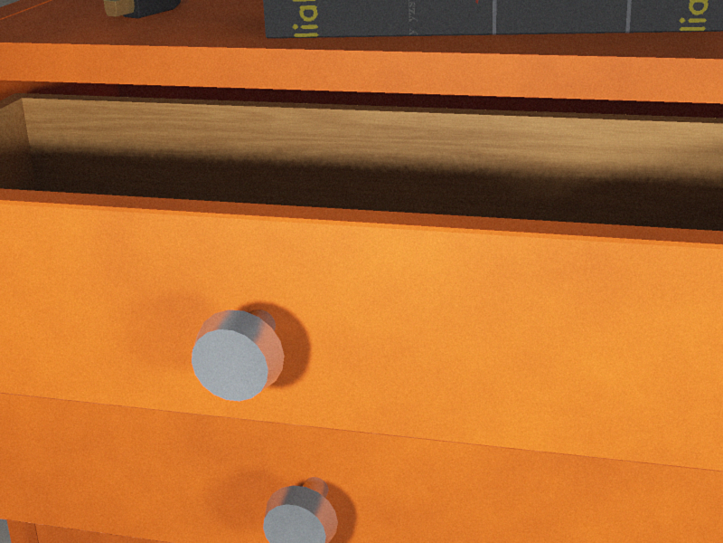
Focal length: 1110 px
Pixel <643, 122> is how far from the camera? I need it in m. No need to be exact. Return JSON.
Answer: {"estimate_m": 0.46}
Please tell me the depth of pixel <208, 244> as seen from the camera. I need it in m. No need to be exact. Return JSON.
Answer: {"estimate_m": 0.34}
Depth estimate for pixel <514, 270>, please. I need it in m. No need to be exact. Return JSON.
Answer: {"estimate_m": 0.32}
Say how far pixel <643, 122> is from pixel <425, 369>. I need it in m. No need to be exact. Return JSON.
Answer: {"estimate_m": 0.18}
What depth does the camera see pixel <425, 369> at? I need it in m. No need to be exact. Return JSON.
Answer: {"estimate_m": 0.34}
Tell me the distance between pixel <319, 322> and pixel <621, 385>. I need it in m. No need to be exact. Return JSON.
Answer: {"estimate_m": 0.09}
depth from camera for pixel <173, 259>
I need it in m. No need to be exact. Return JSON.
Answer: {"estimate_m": 0.35}
